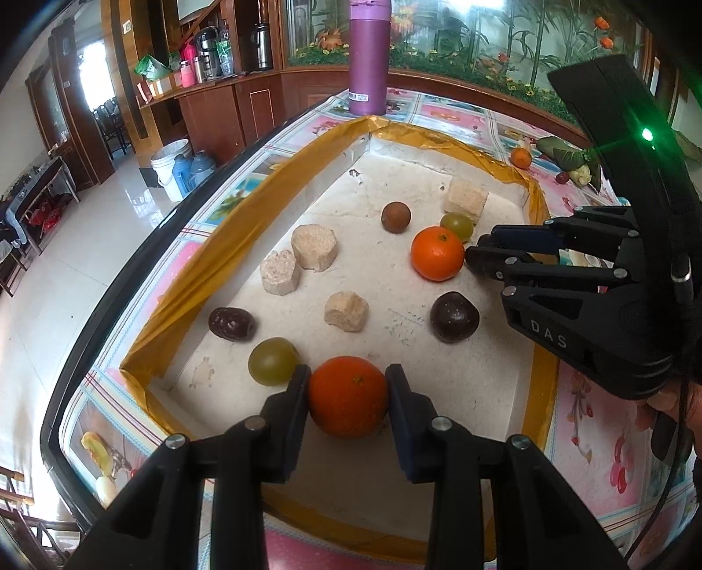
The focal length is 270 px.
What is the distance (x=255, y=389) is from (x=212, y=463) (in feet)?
0.23

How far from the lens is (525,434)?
9.3 cm

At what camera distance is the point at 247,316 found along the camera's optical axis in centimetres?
13.7

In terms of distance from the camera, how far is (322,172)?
20.9 centimetres

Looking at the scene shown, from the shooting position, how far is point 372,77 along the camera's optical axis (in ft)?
1.07

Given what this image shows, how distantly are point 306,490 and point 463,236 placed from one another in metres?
0.19

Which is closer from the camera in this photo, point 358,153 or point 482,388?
point 482,388

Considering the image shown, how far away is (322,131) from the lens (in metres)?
0.33

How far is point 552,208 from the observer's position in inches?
9.47

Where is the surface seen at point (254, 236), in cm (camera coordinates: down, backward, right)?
(-3.1, -16.1, -6.0)

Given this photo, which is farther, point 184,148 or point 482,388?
point 184,148

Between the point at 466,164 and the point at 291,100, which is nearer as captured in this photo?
the point at 466,164

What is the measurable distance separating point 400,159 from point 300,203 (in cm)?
12.7

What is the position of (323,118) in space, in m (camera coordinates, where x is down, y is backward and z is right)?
(-0.253, -0.353, -0.040)

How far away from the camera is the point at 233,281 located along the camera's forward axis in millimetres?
153

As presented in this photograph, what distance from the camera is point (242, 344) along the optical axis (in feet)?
0.46

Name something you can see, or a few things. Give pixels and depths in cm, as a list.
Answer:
- white foam tray (245, 211): 14.8 cm
- orange (348, 397): 9.1 cm

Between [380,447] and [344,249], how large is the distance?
4.99 inches
